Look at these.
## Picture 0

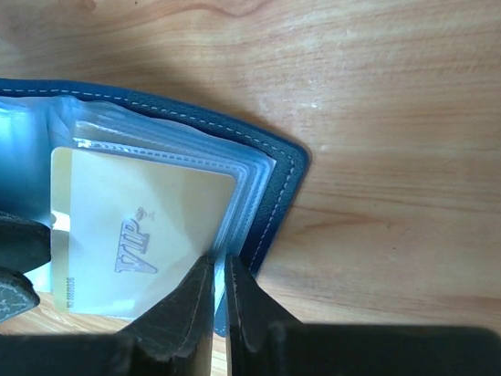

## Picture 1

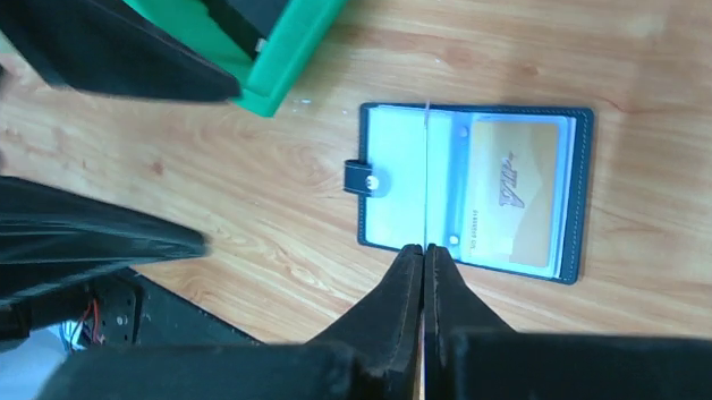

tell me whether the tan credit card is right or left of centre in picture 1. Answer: right
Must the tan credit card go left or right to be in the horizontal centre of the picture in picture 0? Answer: right
